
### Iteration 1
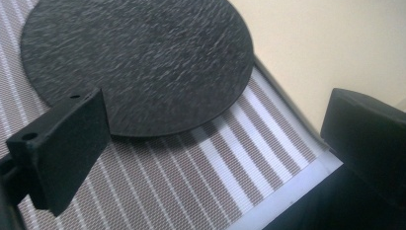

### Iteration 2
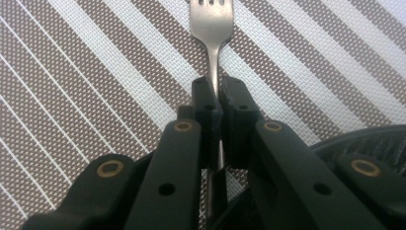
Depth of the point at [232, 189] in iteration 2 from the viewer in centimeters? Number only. 9.8
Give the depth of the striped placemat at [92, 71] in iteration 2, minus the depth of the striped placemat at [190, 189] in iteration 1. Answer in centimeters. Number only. -5.8
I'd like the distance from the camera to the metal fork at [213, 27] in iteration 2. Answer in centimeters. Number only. 10.4
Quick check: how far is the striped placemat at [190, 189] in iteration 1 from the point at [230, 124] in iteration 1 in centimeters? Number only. 7.0
